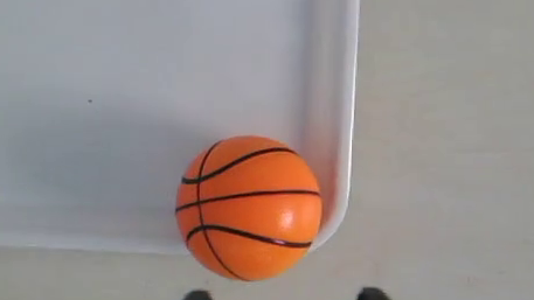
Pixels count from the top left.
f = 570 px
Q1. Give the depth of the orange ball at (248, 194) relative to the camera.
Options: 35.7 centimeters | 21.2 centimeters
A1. 21.2 centimeters

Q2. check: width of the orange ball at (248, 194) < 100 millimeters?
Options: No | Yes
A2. Yes

